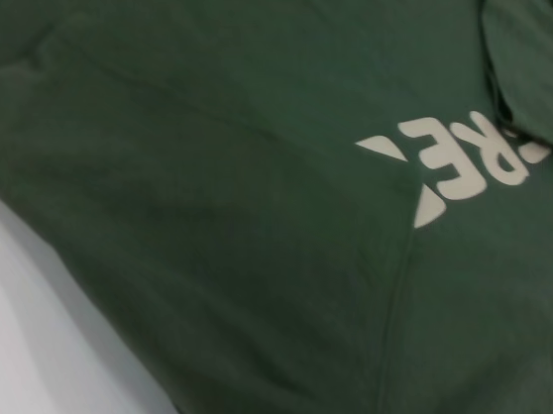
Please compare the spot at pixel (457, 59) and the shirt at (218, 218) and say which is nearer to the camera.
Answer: The shirt at (218, 218).
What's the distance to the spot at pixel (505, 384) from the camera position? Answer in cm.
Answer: 24.9 cm.
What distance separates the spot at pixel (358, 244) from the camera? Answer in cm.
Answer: 26.1 cm.
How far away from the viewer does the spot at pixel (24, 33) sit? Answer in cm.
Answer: 26.6 cm.
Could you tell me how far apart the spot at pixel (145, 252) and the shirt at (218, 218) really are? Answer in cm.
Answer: 3.4 cm.
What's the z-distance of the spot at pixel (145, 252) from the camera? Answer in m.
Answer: 0.223 m.
